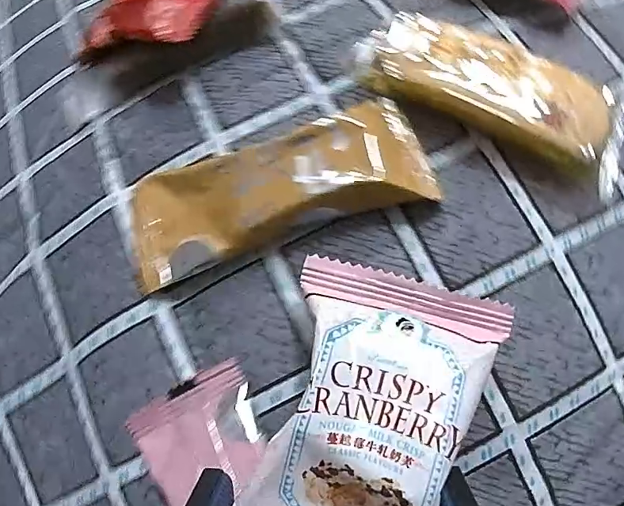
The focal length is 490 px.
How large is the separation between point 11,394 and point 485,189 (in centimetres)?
17.2

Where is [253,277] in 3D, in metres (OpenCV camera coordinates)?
(-0.017, 0.007, 0.142)

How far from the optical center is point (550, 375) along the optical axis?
0.12m

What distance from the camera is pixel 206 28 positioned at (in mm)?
168

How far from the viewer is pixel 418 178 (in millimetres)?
137

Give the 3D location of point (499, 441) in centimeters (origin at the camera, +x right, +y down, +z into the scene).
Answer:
(5.2, 5.0, 11.9)

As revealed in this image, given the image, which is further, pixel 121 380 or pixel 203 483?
pixel 121 380

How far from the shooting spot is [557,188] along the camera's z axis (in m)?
0.14

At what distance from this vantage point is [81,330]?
0.475 feet

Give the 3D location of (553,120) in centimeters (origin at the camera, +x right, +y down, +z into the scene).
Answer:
(7.2, -4.4, 13.3)

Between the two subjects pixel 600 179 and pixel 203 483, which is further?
pixel 600 179

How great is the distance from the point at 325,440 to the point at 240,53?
139 millimetres

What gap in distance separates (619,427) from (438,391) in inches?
2.52

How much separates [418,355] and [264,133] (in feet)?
0.29

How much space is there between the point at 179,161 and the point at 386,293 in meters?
0.08

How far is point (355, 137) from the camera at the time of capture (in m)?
0.14

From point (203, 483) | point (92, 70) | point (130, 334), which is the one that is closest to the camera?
point (203, 483)

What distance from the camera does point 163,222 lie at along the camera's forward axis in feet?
0.49

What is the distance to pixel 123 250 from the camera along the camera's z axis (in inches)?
5.95

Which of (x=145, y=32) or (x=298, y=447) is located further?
(x=145, y=32)

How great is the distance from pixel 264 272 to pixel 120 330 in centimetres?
4.9

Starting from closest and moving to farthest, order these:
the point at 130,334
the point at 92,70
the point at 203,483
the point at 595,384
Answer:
the point at 203,483
the point at 595,384
the point at 130,334
the point at 92,70

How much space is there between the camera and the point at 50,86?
0.18 metres
